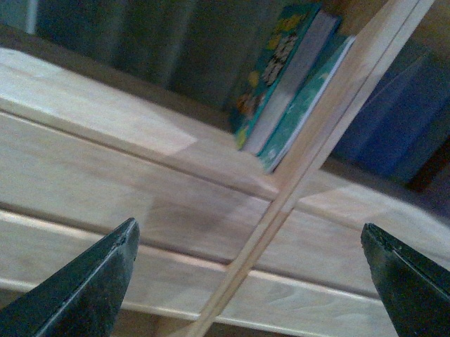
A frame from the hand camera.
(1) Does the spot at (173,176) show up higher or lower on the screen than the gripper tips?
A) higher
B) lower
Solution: A
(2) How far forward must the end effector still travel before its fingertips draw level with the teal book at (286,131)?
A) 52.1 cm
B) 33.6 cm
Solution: B
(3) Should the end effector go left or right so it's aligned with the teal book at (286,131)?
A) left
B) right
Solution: B
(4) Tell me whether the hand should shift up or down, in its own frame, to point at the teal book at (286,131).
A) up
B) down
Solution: B
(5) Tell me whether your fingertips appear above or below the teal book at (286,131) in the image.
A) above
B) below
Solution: B
